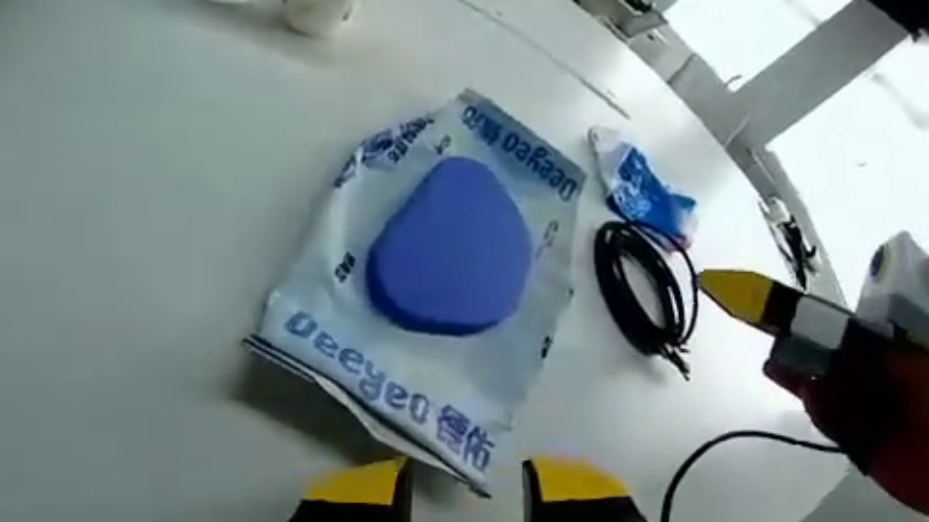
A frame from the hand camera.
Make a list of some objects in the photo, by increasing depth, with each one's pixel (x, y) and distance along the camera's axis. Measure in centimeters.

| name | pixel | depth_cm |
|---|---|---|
| white wet wipes package | [448, 403] | 14.5 |
| blue rounded sponge | [455, 259] | 18.6 |
| coiled black cable | [667, 338] | 25.5 |
| small blue plastic packet | [633, 189] | 34.8 |

